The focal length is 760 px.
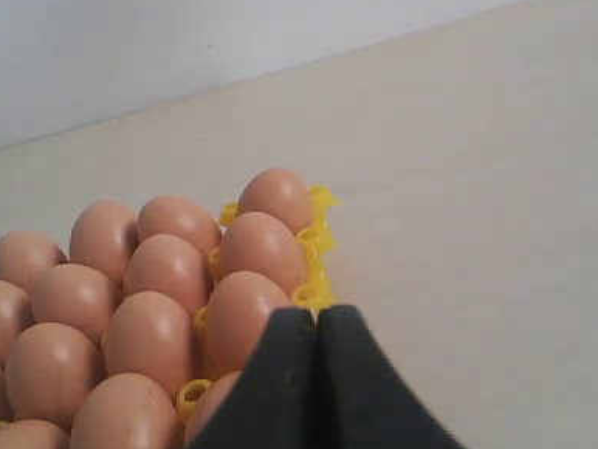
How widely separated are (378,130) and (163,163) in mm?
181

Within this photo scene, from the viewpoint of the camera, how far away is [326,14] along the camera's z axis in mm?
672

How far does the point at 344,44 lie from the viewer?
2.267 ft

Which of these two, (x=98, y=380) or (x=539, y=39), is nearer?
(x=98, y=380)

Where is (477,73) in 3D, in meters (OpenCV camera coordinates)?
(0.139, -0.117, 0.584)

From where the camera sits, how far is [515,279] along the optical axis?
1.308 ft

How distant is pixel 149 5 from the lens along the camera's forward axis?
2.177 ft

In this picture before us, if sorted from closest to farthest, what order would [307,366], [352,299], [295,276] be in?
[307,366] → [295,276] → [352,299]

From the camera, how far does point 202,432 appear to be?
0.280ft

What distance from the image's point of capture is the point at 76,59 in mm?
695

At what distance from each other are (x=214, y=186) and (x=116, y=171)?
0.11 meters

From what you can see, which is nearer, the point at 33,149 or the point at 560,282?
the point at 560,282

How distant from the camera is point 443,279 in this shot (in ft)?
1.36

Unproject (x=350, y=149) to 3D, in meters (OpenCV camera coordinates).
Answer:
(0.038, -0.055, 0.551)

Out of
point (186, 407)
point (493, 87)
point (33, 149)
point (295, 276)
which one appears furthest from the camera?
point (33, 149)

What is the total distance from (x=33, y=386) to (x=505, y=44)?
445 millimetres

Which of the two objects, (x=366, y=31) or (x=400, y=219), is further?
(x=366, y=31)

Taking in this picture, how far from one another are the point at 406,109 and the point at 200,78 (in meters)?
0.23

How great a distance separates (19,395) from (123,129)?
39.2 cm

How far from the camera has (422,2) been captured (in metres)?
0.67

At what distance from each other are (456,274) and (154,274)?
0.524 feet

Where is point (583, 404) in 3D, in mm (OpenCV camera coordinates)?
(120, 75, 331)

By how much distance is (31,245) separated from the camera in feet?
1.45
